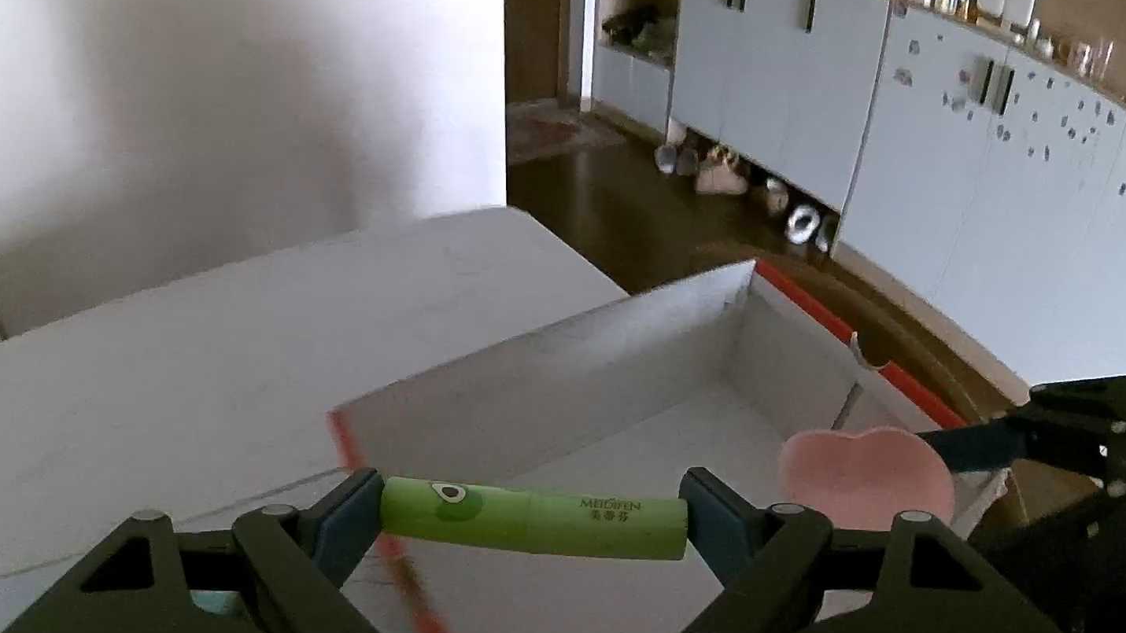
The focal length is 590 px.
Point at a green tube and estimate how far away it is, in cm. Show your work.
Position in the image: (457, 513)
Edges: (531, 553), (535, 492)
Span in the image = sqrt((535 - 531)^2 + (553 - 492)^2) = 61 px
Actual span ≈ 1.3 cm
Distance from the camera = focal length * actual span / span in the image = 590 * 1.3 / 61 = 12.6 cm
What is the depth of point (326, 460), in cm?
32.2
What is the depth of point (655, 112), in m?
2.590
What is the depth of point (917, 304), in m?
1.645
